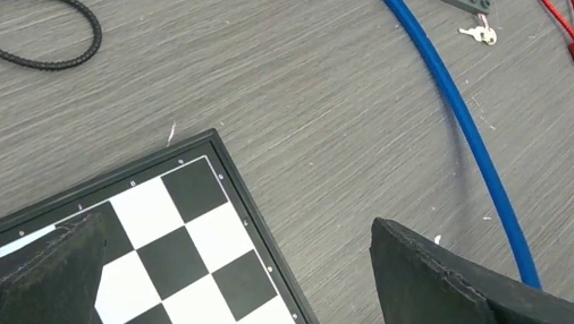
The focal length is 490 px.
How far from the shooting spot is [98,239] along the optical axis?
142 millimetres

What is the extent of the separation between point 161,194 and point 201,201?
2.7 cm

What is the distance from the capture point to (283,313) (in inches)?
12.82

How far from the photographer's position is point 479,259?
0.44 meters

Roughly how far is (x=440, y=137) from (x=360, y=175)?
102 mm

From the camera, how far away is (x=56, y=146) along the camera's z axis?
309mm

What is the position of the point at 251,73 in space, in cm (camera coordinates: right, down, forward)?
(-2.9, -7.1, 39.3)

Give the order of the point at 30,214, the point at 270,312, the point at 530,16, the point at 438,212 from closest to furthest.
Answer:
the point at 30,214 → the point at 270,312 → the point at 438,212 → the point at 530,16

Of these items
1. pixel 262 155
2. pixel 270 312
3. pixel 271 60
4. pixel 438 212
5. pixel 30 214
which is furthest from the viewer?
pixel 438 212

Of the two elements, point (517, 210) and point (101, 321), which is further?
point (517, 210)

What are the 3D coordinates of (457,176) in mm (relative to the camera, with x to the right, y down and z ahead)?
(154, 13, 461)

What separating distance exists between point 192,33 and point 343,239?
0.20 meters

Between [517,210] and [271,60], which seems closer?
[271,60]

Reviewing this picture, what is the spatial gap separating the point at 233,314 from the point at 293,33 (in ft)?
0.79

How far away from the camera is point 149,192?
0.31 metres

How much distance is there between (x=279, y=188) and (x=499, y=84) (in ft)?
0.94

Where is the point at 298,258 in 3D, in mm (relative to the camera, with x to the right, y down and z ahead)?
(8, 72, 365)

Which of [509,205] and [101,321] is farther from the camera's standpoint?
[509,205]

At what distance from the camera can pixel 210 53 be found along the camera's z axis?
38.2 centimetres

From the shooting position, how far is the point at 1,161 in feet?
0.96

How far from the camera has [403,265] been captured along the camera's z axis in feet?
0.40

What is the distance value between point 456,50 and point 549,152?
14.5 centimetres

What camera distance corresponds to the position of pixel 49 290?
0.10 m
